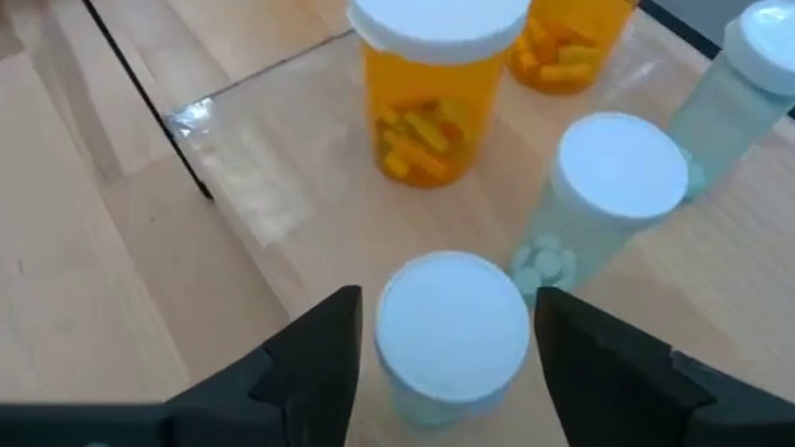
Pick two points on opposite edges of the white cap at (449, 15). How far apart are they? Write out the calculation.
True size ≈ 4.2 cm
Opposite edges: (348, 15), (526, 15)
Apparent size = 526 − 348 = 178 px
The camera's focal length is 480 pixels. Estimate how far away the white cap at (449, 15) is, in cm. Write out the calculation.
Distance from the camera = focal length × true size ÷ apparent size = 480 × 4.2 ÷ 178 = 11.3 cm
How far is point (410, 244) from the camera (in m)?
0.155
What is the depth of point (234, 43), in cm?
25.9
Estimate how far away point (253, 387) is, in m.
0.062
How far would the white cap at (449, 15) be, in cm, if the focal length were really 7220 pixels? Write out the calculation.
Distance from the camera = focal length × true size ÷ apparent size = 7220 × 4.2 ÷ 178 = 170.4 cm
